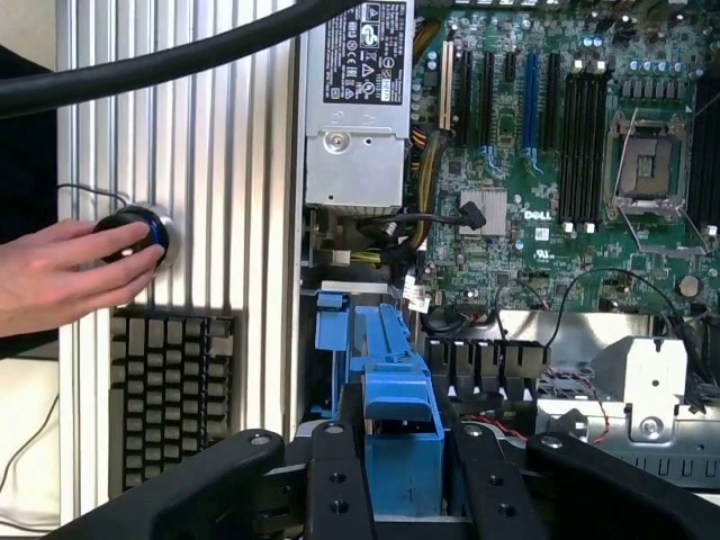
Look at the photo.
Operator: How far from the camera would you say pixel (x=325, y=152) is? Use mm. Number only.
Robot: 284
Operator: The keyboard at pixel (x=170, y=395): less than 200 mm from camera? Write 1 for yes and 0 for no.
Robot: 0
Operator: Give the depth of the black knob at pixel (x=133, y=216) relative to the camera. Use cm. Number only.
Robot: 41.6
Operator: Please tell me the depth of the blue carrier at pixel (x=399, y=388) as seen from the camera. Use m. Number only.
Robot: 0.123
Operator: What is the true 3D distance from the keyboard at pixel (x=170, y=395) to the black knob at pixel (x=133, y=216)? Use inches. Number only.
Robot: 7.0
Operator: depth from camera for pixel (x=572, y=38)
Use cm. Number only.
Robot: 41.9
